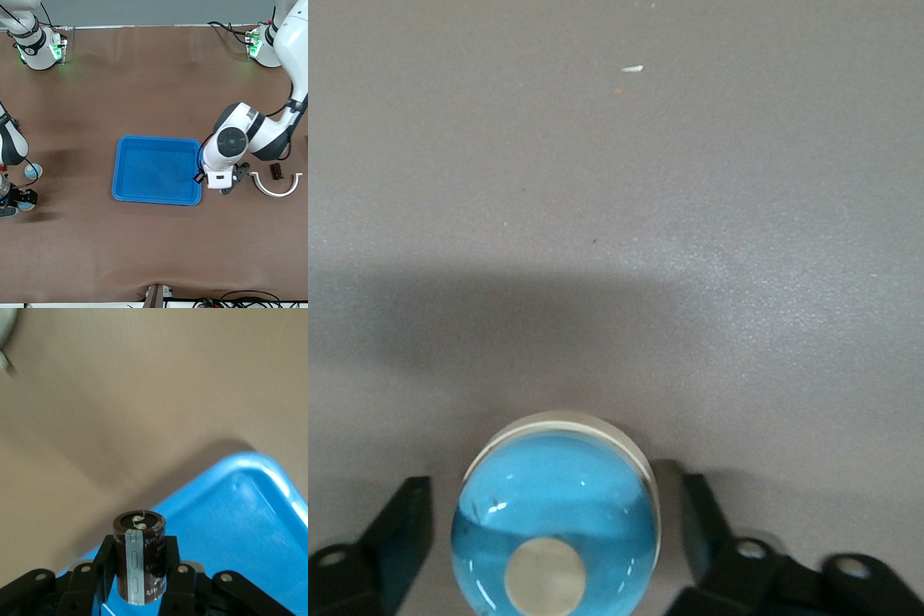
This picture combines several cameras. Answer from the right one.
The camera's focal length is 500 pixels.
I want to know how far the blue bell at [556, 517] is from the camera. 123 mm
